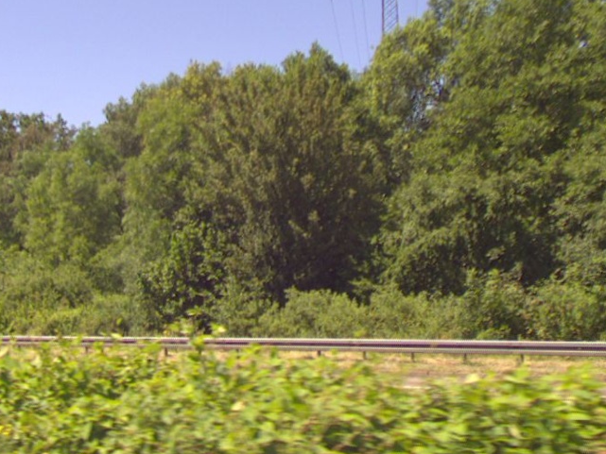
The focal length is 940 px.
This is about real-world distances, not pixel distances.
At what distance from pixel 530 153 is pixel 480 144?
1794 millimetres

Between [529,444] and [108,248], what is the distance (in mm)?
41799

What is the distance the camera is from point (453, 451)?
3.86m

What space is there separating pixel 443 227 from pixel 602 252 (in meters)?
4.52

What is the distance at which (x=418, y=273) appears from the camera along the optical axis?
29758 millimetres

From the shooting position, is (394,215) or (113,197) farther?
(113,197)

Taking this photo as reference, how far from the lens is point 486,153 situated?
102 feet

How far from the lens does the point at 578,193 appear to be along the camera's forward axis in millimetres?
27949

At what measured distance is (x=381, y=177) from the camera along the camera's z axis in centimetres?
3225

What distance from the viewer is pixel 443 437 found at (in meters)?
3.87

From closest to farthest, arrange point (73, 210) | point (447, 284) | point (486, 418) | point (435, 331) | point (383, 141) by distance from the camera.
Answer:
point (486, 418) → point (435, 331) → point (447, 284) → point (383, 141) → point (73, 210)

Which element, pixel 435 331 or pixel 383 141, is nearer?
pixel 435 331

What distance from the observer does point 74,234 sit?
44028 millimetres

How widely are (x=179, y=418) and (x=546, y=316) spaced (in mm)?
20571

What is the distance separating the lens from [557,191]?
28.3 metres

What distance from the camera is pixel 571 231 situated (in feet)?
91.7

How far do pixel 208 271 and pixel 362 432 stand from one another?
27.8 metres

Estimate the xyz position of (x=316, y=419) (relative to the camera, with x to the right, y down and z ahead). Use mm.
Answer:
(47, 744, 3762)

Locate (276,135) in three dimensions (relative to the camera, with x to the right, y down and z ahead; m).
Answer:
(-0.92, -2.81, 30.66)

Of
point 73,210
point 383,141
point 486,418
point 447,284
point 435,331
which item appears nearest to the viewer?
point 486,418

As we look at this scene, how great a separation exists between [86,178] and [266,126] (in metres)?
18.3

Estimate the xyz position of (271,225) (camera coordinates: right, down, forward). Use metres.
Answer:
(-1.06, -0.03, 30.30)

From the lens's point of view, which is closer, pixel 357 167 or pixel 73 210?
pixel 357 167
